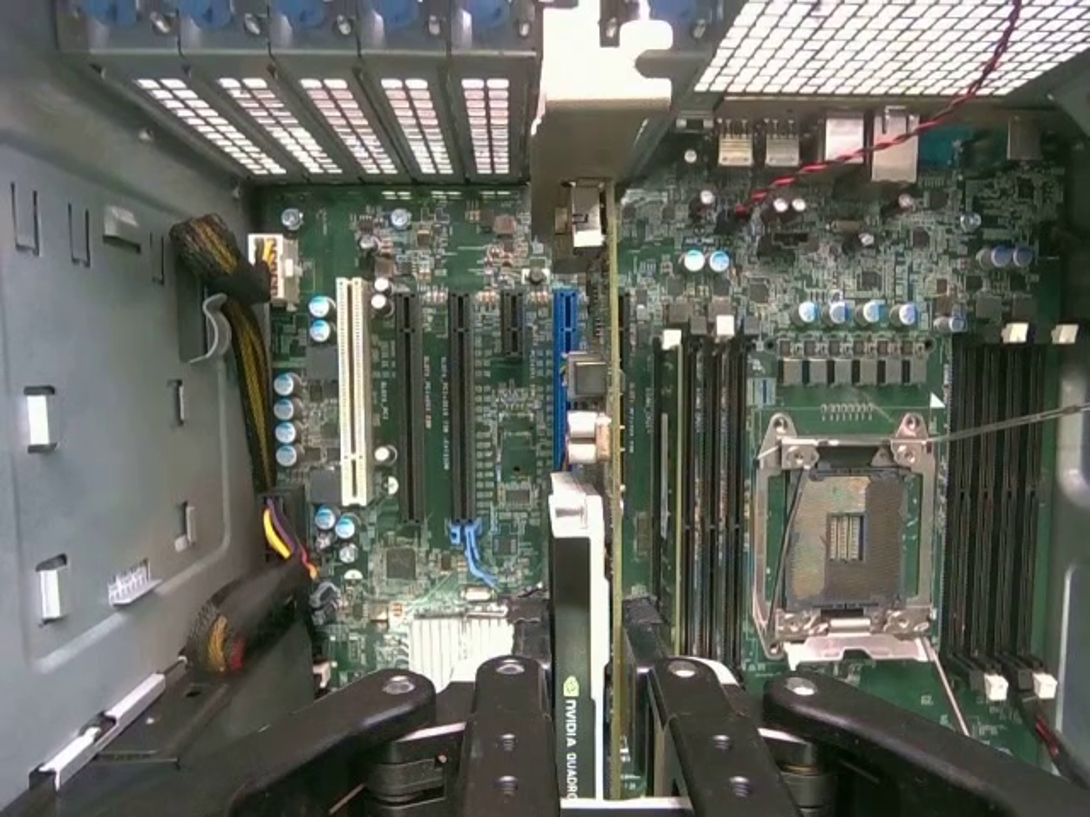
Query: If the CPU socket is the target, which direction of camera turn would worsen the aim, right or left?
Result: left
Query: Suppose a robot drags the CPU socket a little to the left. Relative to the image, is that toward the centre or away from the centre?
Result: toward the centre
